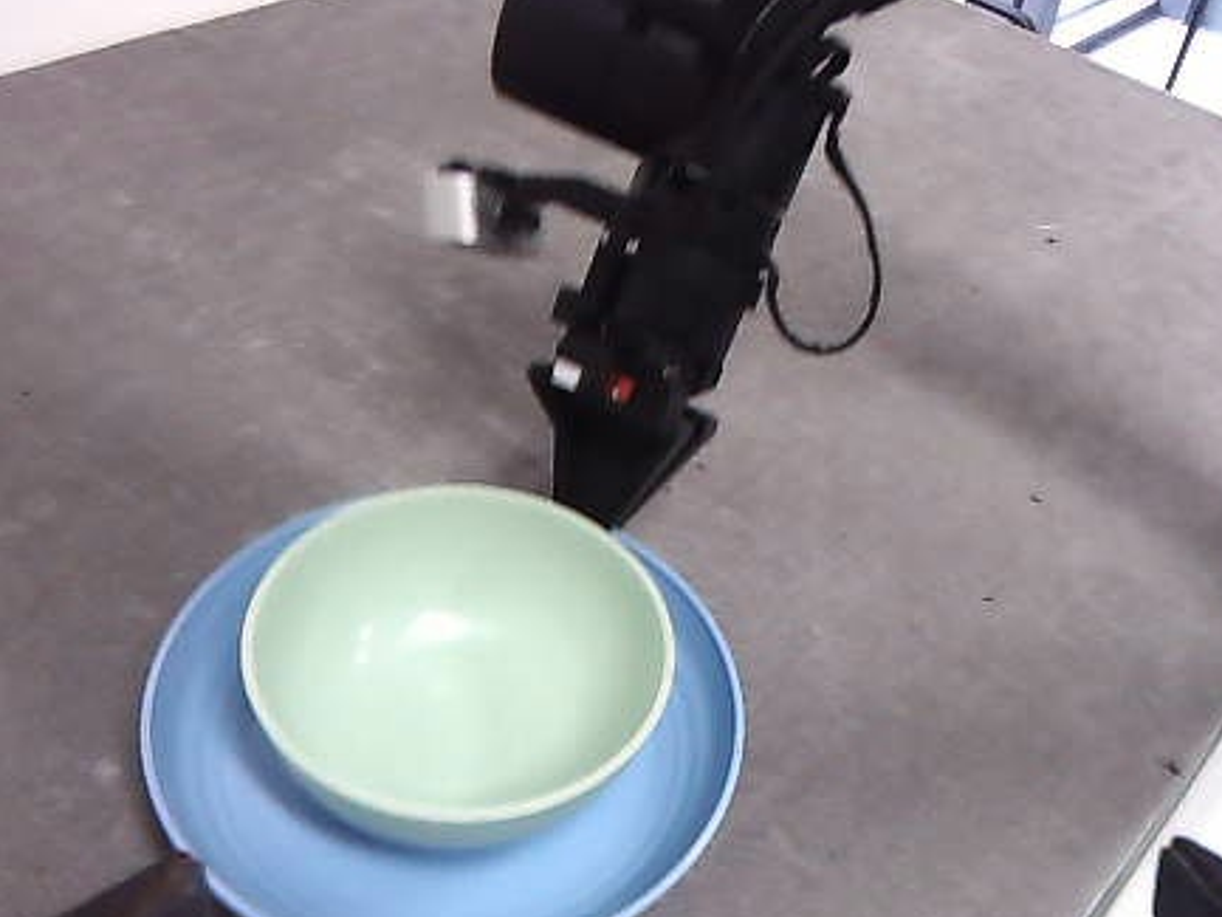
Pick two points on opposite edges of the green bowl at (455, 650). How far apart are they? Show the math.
Real size ≈ 14.1 cm
Edge pixels: (303, 779), (607, 535)
Size in the image = √((607 - 303)² + (779 - 535)²) = 390 px
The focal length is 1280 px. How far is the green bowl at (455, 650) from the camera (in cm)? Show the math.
Distance from the camera = focal length · real size / size in the image = 1280 · 14.1 / 390 = 46.3 cm
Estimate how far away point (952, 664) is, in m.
0.55
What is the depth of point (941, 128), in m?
0.91
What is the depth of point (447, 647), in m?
0.49
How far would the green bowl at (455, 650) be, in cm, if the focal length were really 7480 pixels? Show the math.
Distance from the camera = focal length · real size / size in the image = 7480 · 14.1 / 390 = 270.4 cm
